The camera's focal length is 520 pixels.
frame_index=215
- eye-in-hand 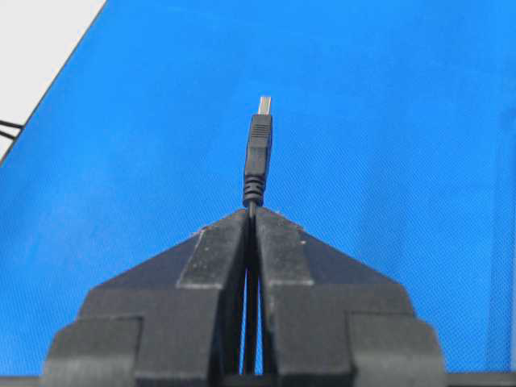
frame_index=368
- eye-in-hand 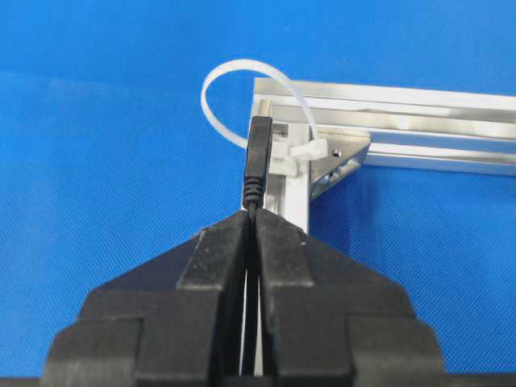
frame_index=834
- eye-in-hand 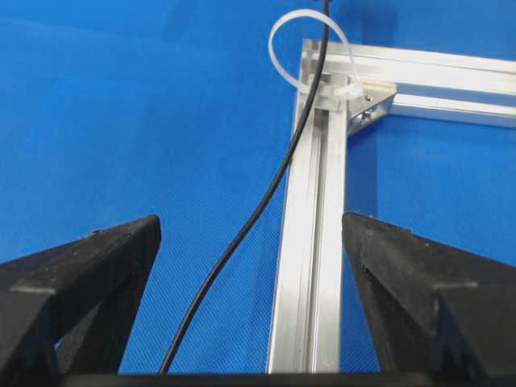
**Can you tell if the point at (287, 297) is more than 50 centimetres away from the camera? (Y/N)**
N

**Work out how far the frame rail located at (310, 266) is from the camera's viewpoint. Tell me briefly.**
It's 23.7 centimetres away.

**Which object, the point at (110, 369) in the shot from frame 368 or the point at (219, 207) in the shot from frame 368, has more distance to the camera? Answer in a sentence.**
The point at (219, 207) in the shot from frame 368 is the more distant one.

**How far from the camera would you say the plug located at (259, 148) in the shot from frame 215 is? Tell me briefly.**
Roughly 15.5 centimetres from the viewpoint.

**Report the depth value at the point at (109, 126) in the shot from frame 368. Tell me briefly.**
It's 26.8 centimetres away.

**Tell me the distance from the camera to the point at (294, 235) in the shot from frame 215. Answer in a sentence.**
The point at (294, 235) in the shot from frame 215 sits about 12.7 centimetres away.

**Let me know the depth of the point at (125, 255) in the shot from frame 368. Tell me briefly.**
23.2 centimetres or so.

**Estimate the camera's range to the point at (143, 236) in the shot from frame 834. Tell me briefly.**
Roughly 14.2 centimetres.

